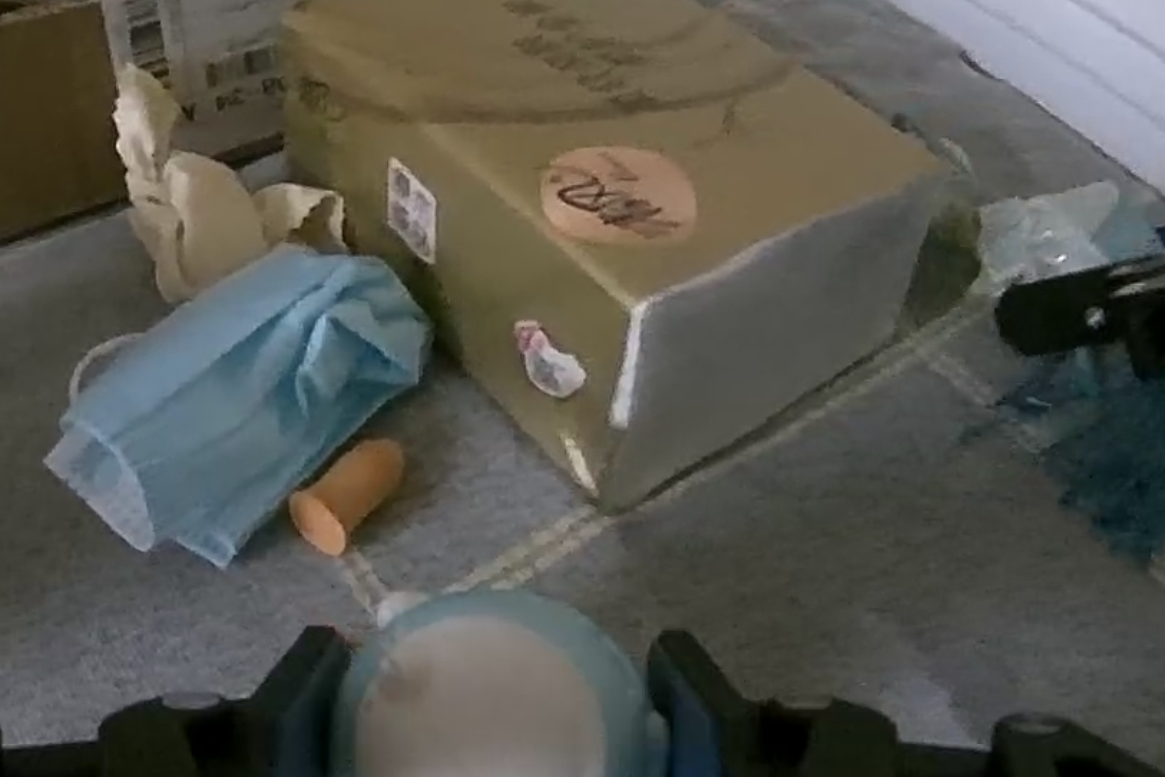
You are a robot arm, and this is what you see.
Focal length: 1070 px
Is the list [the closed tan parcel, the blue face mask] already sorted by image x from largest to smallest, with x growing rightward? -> yes
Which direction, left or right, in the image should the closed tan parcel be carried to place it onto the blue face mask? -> left
